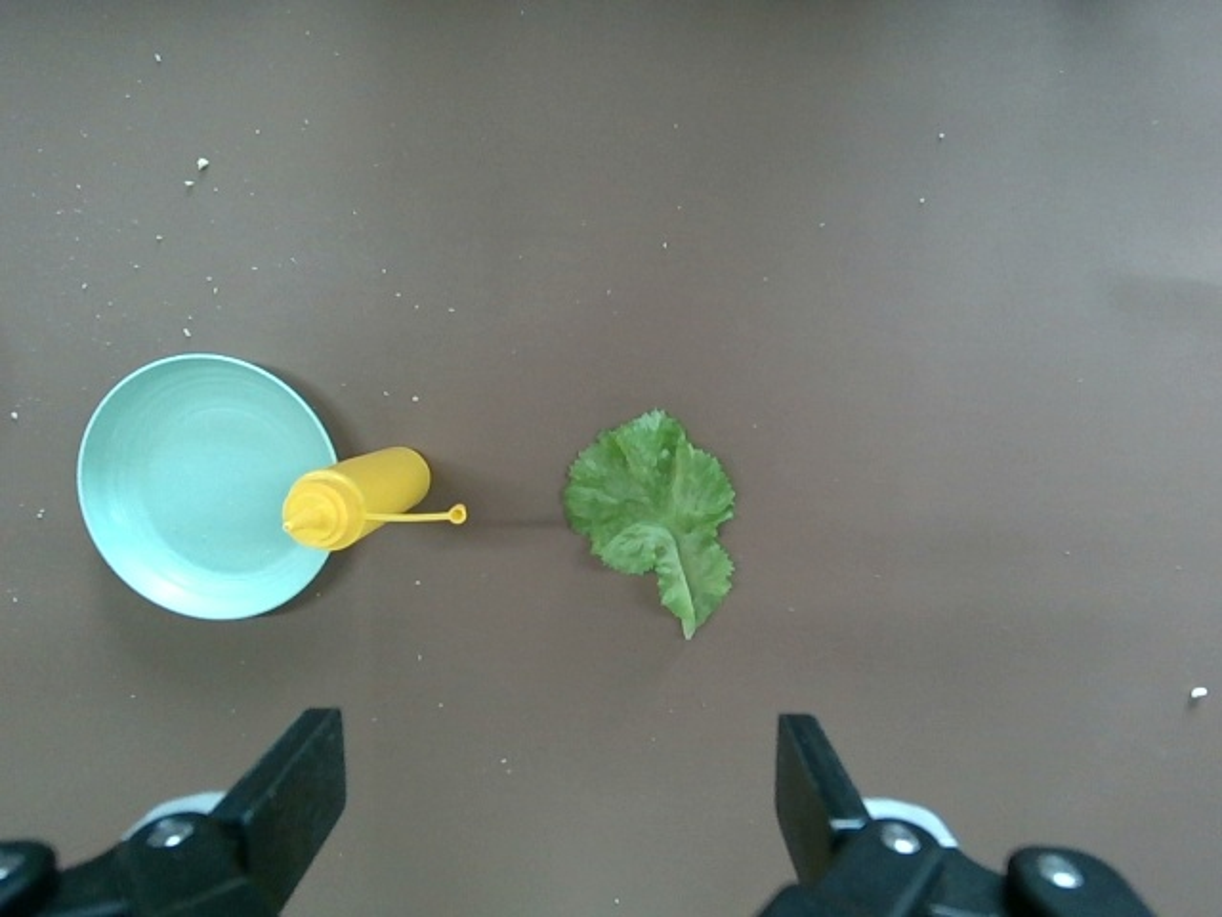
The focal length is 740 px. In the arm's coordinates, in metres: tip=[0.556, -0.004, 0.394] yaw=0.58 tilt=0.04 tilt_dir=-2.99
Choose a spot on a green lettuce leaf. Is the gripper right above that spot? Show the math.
Green lettuce leaf: pixel (646, 495)
Where the gripper would land: (615, 490)
Gap right in the image ~ 0.022 m
Gap up in the image ~ -0.004 m
Image right, in the arm's axes = (cos(yaw), sin(yaw)) = (cos(0.58), sin(0.58)) = (0.836, 0.548)
Image up, in the arm's axes = (-sin(yaw), cos(yaw)) = (-0.548, 0.836)
Move = gap right * image right + gap up * image up = 0.022 * (0.836, 0.548) + (-0.004) * (-0.548, 0.836) = (0.021, 0.009) m
Goal = tip + move = (0.556, -0.004) + (0.021, 0.009) = (0.577, 0.005) m
Length of the move = sqrt(0.021**2 + 0.009**2) = 0.023 m
Lined up (within 0.02 m)? 0.023 >= 0.02, so no
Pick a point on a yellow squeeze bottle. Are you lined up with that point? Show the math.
Yellow squeeze bottle: pixel (346, 501)
Where the gripper would land: (615, 490)
Gap right in the image ~ -0.147 m
Gap up in the image ~ 0.014 m
Image right, in the arm's axes = (cos(yaw), sin(yaw)) = (cos(0.58), sin(0.58)) = (0.836, 0.548)
Image up, in the arm's axes = (-sin(yaw), cos(yaw)) = (-0.548, 0.836)
Move = gap right * image right + gap up * image up = -0.147 * (0.836, 0.548) + 0.014 * (-0.548, 0.836) = (-0.131, -0.069) m
Goal = tip + move = (0.556, -0.004) + (-0.131, -0.069) = (0.425, -0.073) m
Length of the move = sqrt((-0.131)**2 + (-0.069)**2) = 0.148 m
Lined up (within 0.02 m)? 0.148 >= 0.02, so no
